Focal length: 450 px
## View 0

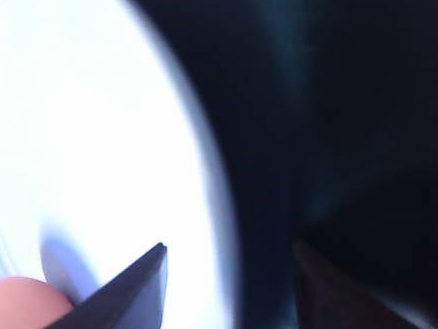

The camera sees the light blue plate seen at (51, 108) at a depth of eighteen centimetres.
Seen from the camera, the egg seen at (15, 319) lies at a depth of eighteen centimetres.
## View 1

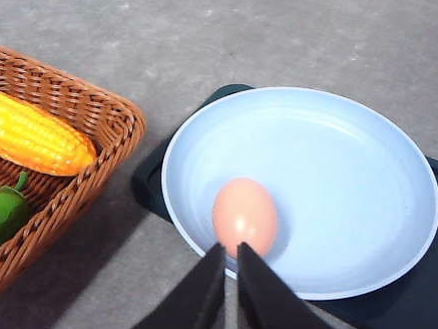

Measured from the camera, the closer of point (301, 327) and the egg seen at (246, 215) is point (301, 327).
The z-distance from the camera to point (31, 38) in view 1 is fifty centimetres.
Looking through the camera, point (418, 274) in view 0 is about eleven centimetres away.
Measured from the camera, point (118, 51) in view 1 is forty-eight centimetres away.
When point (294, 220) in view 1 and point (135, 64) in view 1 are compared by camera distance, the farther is point (135, 64) in view 1.
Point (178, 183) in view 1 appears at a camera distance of thirty-four centimetres.
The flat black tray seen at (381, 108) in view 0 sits ten centimetres from the camera.
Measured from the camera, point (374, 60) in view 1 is forty-seven centimetres away.
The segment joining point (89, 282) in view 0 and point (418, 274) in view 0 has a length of fourteen centimetres.
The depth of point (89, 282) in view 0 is nineteen centimetres.
